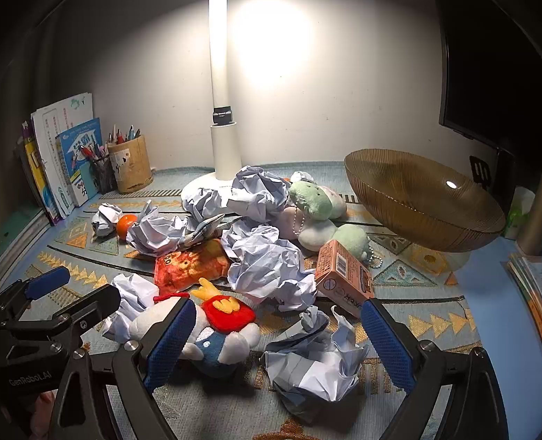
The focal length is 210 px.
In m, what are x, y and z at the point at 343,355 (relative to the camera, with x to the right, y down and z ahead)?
(0.035, 0.065, 0.084)

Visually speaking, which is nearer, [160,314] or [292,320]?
[160,314]

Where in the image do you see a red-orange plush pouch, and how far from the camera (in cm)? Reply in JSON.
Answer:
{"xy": [190, 262], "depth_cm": 19.6}

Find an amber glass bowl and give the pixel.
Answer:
(423, 203)

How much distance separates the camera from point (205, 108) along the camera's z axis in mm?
386

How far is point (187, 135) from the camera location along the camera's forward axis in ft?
1.387

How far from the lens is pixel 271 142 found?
405mm

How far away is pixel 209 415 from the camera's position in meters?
0.094

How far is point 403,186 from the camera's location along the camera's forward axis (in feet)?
1.154

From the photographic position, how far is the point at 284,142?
40.1cm

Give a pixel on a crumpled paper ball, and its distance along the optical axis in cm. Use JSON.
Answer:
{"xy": [316, 369], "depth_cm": 9.4}

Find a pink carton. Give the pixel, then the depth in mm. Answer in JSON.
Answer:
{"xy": [343, 276], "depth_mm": 148}

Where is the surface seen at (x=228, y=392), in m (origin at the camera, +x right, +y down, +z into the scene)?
(-0.031, 0.118, 0.111)

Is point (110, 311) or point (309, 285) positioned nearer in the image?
point (110, 311)

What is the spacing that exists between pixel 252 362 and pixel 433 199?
39.3 cm

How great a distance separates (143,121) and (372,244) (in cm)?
54.1

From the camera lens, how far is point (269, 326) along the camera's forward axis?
0.522 feet

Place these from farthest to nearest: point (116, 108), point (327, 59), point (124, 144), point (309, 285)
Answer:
point (116, 108), point (124, 144), point (327, 59), point (309, 285)

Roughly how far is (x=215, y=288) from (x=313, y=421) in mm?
128

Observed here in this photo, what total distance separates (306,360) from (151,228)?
191 mm

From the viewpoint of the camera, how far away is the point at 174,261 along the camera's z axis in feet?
0.641
